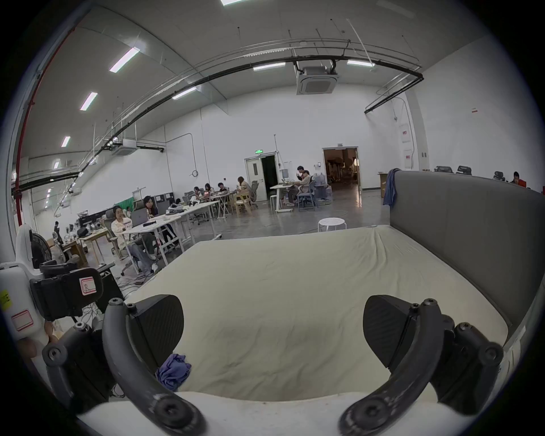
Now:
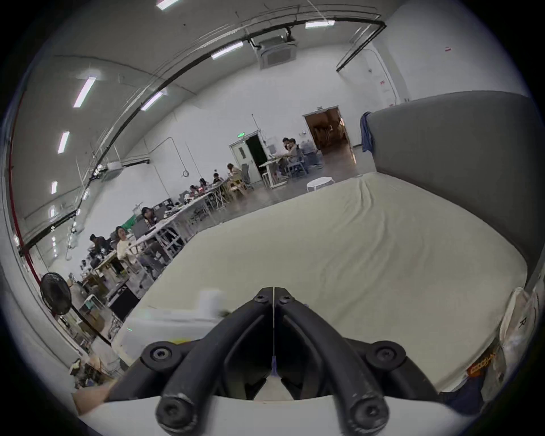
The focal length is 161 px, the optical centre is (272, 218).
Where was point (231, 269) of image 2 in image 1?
[241, 297]
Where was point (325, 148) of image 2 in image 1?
[334, 183]
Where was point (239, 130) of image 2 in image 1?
[258, 147]
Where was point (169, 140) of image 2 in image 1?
[188, 136]
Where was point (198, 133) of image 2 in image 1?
[218, 138]
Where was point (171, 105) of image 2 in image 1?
[200, 102]
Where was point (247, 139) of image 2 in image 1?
[263, 157]
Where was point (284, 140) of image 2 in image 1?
[299, 168]
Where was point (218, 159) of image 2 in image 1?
[230, 168]
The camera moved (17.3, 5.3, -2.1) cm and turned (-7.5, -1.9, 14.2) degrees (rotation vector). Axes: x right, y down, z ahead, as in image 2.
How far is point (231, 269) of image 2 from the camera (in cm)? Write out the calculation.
Match in image 1: (241, 297)
Lens distortion: too large to triangulate
Depth by eye ≈ 80.2 cm
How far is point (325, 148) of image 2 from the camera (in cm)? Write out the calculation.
Match in image 1: (334, 183)
Lens distortion: too large to triangulate
Depth by eye ≈ 671.9 cm
